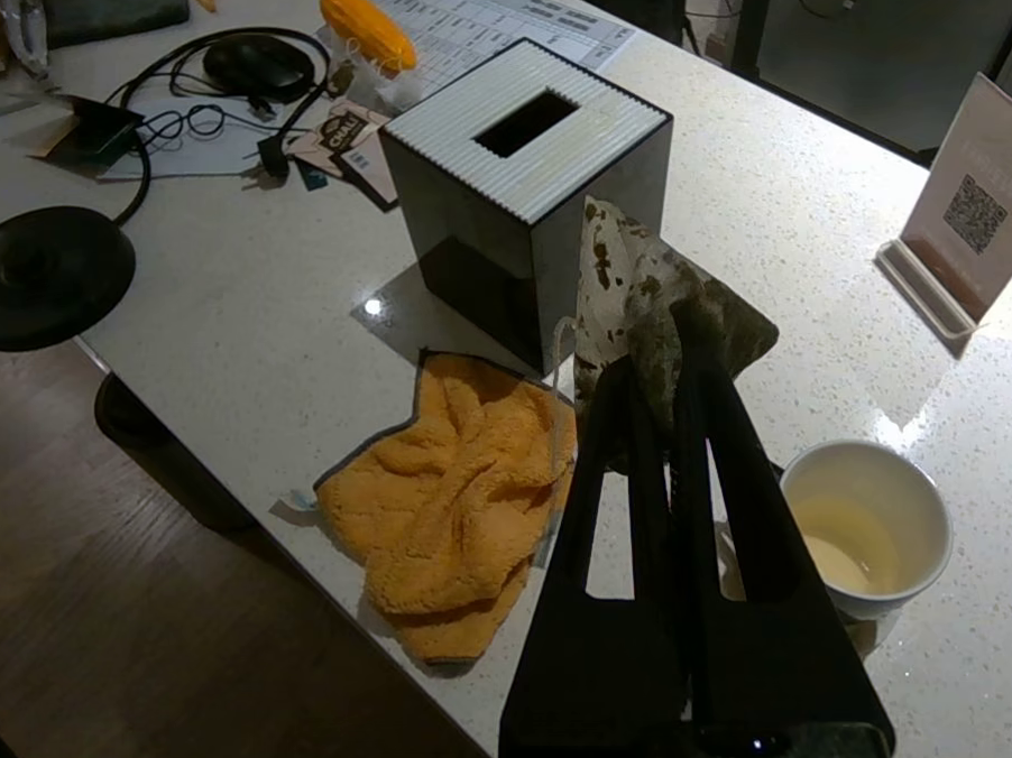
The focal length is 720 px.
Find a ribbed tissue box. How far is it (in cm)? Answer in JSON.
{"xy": [527, 136], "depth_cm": 47.7}
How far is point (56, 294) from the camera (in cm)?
54.9
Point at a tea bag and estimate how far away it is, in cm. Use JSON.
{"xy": [642, 279], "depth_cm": 11.3}
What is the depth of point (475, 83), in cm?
47.8
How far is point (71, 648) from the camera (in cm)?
126.3
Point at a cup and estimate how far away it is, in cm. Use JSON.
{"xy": [866, 506], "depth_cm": 42.2}
